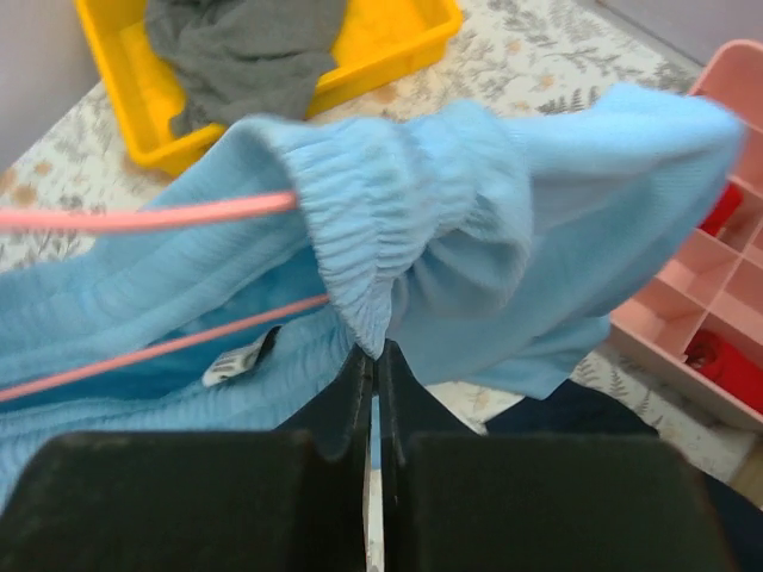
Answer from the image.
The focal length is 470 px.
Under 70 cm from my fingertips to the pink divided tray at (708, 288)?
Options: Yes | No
Yes
